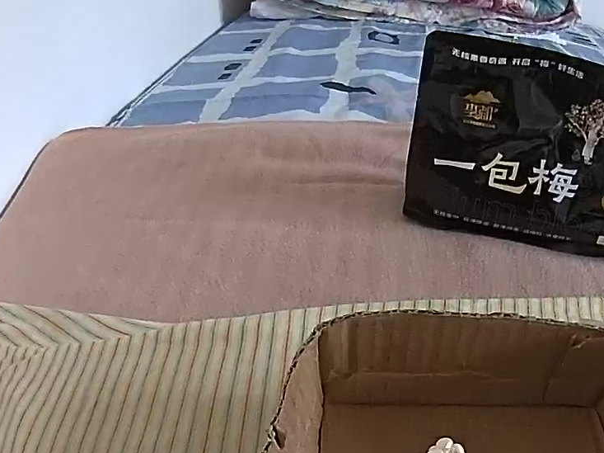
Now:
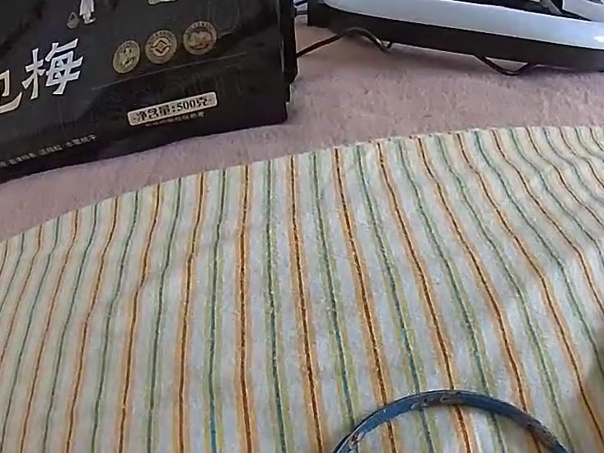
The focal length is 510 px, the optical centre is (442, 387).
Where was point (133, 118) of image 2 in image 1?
[600, 240]
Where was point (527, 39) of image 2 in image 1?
out of view
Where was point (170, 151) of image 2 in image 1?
out of view
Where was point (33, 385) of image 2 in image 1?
out of view
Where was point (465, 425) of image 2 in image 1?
out of view
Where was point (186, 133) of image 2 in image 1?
out of view
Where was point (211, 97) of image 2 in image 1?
out of view
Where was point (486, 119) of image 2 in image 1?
out of view
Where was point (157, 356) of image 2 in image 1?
out of view
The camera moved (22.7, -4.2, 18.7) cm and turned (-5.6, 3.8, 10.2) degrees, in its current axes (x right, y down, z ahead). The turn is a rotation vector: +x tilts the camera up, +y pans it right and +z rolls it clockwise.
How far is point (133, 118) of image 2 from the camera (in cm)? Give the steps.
Match in image 1: (600, 240)
Lens distortion: too large to triangulate
Depth by eye: about 19.0 cm
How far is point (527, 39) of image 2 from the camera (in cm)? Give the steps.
Match in image 1: out of view, so can't triangulate
Depth by eye: about 25.2 cm
